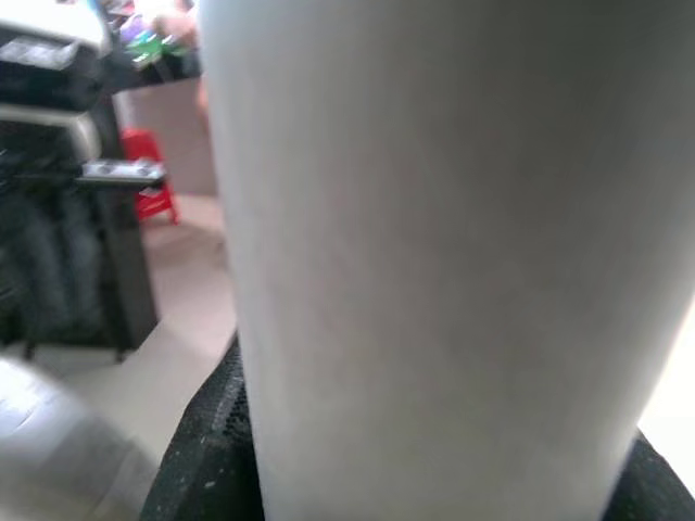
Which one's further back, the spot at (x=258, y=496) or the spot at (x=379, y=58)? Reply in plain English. Depth comparison of the spot at (x=258, y=496) and the spot at (x=379, y=58): the farther is the spot at (x=258, y=496).
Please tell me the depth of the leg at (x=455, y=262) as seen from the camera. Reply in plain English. Looking through the camera, the leg at (x=455, y=262) is about 4.8 cm away.
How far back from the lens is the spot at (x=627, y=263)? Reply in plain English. The camera sees the spot at (x=627, y=263) at a depth of 4.9 cm.
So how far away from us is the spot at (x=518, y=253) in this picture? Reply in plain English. From where the picture was taken, the spot at (x=518, y=253) is about 4.8 cm away.
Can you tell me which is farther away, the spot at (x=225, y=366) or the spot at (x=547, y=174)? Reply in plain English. Of the spot at (x=225, y=366) and the spot at (x=547, y=174), the one farther from the camera is the spot at (x=225, y=366).
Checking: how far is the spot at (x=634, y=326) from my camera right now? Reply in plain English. The estimated depth of the spot at (x=634, y=326) from the camera is 5.2 cm.
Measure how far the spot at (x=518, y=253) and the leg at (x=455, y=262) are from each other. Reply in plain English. The leg at (x=455, y=262) lies at a distance from the spot at (x=518, y=253) of about 0.7 cm.
